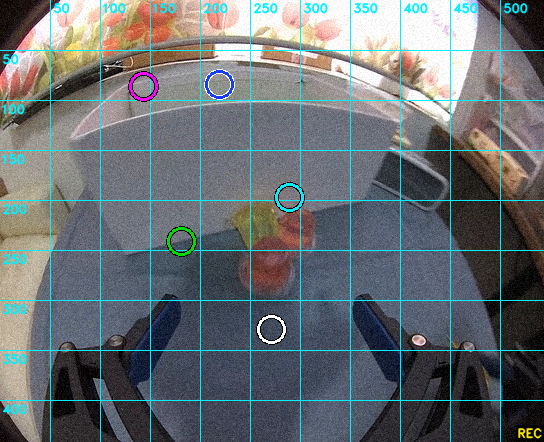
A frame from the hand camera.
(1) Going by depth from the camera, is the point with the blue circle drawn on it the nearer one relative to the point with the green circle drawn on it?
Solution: No
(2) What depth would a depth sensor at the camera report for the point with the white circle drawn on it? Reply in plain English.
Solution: I'd estimate 14.2 cm.
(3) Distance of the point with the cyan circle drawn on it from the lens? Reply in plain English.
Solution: Close to 19.3 cm.
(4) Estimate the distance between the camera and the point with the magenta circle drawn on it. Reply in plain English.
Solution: About 19.5 cm from the camera.
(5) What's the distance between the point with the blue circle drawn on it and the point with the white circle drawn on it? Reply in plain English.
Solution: I get 31.3 cm.
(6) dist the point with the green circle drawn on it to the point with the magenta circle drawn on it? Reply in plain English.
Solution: It's about 23.1 cm.
